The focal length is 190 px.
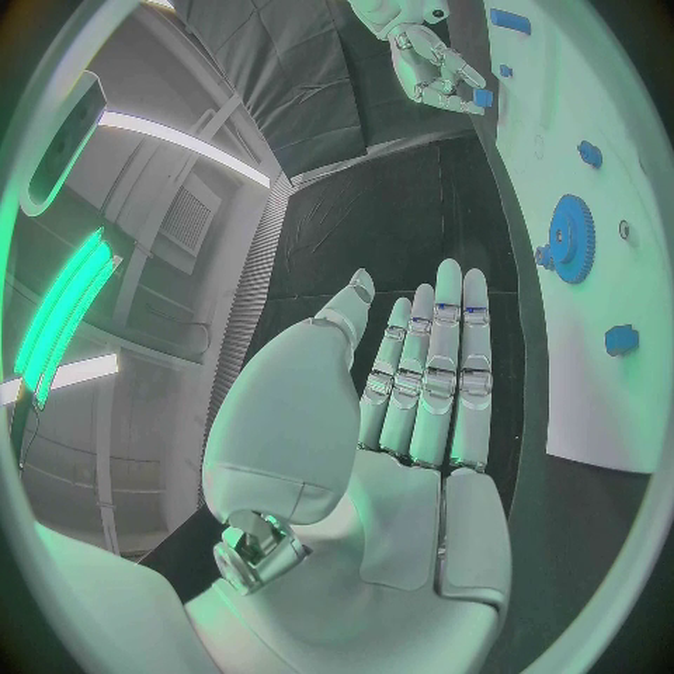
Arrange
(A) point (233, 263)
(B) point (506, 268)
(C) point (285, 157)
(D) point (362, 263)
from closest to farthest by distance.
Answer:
(B) point (506, 268) → (D) point (362, 263) → (C) point (285, 157) → (A) point (233, 263)

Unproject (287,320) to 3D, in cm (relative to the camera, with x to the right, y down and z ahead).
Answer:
(-29.5, -8.6, 103.1)

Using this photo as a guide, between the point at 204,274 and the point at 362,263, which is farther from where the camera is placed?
the point at 204,274

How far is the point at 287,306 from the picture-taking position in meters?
1.062

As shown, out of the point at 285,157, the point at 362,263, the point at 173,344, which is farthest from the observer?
the point at 173,344

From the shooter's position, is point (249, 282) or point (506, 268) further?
point (249, 282)

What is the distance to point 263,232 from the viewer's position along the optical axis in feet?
4.812

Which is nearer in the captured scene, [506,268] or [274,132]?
[506,268]

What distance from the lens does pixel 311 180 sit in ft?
4.110

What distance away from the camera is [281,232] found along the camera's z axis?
1.289 meters

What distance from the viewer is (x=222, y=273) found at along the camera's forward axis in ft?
5.396

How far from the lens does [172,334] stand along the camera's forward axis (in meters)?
1.340

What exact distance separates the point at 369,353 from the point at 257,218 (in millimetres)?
1785

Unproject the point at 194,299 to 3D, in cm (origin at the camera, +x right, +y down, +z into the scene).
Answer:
(-139.0, -30.8, 148.4)

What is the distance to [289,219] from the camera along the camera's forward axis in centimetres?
126.6

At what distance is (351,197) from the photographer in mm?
977

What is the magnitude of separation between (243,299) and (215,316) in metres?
0.489

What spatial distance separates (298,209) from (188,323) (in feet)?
4.291

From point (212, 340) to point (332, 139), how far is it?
165.3cm

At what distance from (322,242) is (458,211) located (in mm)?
711

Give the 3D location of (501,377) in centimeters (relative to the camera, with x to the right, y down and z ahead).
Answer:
(52.1, 9.5, 47.2)

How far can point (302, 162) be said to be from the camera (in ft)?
3.653

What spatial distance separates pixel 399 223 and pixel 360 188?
0.362m
